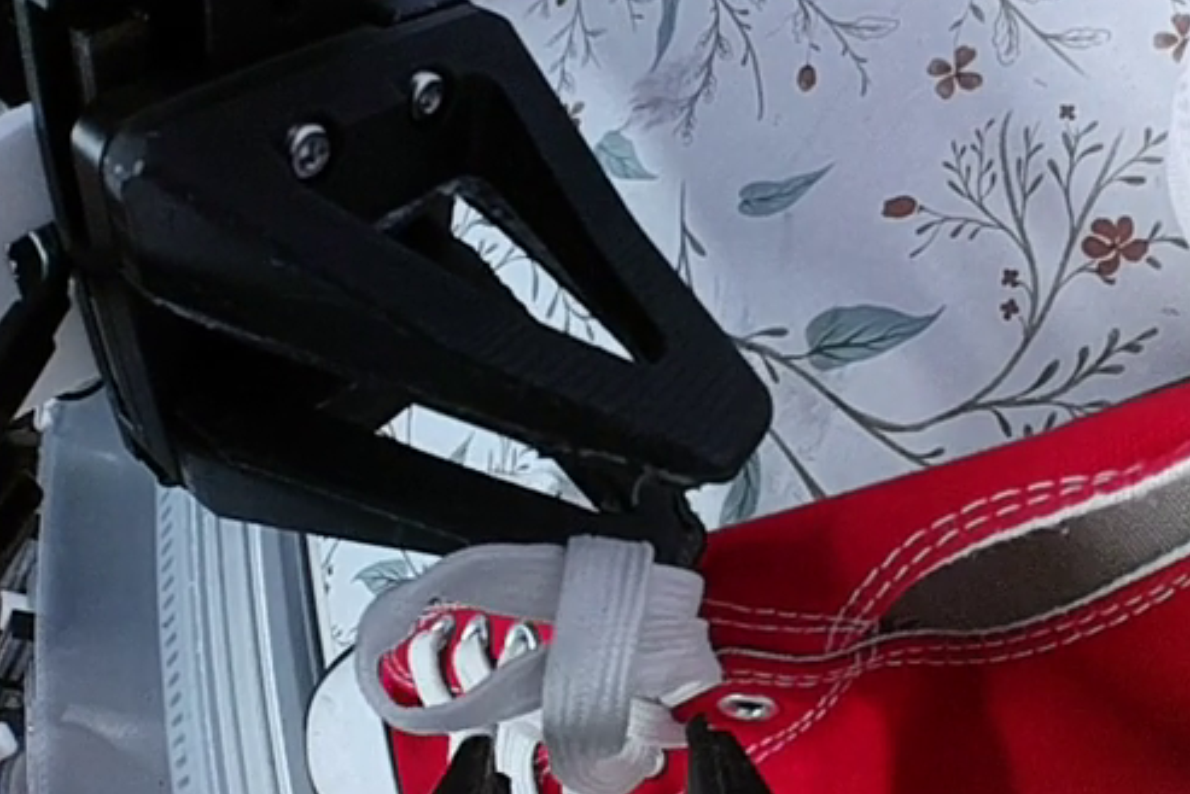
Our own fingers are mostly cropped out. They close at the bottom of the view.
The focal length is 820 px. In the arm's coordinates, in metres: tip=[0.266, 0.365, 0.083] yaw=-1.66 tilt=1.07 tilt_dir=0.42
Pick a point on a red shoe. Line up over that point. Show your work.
Red shoe: at (1024, 657)
Where the gripper would land: (596, 765)
Error right in the picture ≈ 0.046 m
Error up in the picture ≈ 0.009 m
Picture right, in the arm's axes = (cos(yaw), sin(yaw)) = (cos(-1.66), sin(-1.66)) = (-0.089, -0.996)
Picture up, in the arm's axes = (-sin(yaw), cos(yaw)) = (0.996, -0.089)
Move = error right × picture right + error up × picture up = 0.046 × (-0.089, -0.996) + 0.009 × (0.996, -0.089) = (0.005, -0.047) m
Target = tip + move = (0.266, 0.365) + (0.005, -0.047) = (0.271, 0.318) m
Distance to move = √(0.005² + (-0.047)²) = 0.047 m
Lined up before the move (within 0.02 m)? 0.047 ≥ 0.02, so no
